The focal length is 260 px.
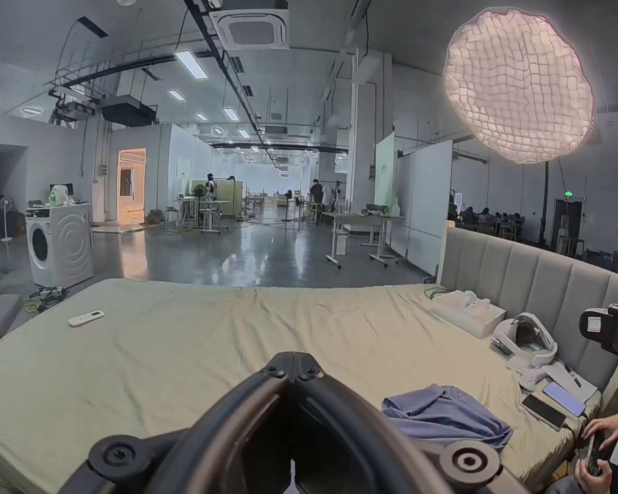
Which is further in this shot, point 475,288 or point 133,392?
point 475,288

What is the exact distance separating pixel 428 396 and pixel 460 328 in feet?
1.569

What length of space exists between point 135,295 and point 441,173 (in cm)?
336.5

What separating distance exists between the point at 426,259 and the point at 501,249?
253.5 cm

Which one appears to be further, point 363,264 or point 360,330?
point 363,264

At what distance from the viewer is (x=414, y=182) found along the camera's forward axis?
370.7cm

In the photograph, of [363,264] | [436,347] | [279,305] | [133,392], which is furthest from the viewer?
[363,264]

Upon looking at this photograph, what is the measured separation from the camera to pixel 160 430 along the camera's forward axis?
0.372m

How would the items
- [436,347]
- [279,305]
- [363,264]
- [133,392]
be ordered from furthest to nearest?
[363,264], [279,305], [436,347], [133,392]

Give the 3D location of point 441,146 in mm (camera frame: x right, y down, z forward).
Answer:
(1729, -1297, 2874)

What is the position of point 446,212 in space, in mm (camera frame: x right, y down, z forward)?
(1690, -426, 2822)

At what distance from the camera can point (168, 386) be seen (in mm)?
507

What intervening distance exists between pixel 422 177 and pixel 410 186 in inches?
16.15

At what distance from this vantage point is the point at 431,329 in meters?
0.889

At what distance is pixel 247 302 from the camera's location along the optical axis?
1.069 meters

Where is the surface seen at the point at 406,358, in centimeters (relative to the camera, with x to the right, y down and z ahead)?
(30.5, 34.5, 70.8)

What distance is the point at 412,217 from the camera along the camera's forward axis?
3.784 meters

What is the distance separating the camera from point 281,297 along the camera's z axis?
1145 mm

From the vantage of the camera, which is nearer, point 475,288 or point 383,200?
point 475,288

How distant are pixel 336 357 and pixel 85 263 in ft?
9.288

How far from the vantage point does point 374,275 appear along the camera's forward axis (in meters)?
3.334

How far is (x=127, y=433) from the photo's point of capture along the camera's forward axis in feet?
1.099

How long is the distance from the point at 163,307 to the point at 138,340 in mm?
264
